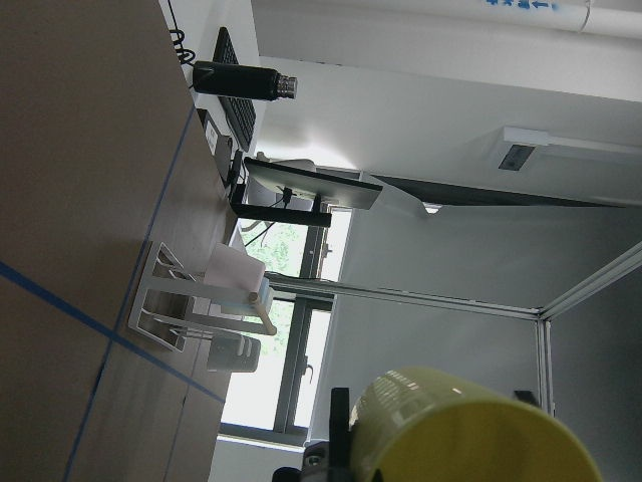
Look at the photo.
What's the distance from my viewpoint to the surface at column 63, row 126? 45.3 centimeters
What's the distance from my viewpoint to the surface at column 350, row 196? 117.0 centimeters
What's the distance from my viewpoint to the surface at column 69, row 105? 45.8 centimeters
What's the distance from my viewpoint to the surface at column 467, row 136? 263.1 centimeters
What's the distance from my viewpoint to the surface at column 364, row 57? 230.3 centimeters
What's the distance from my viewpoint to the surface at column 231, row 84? 102.8 centimeters
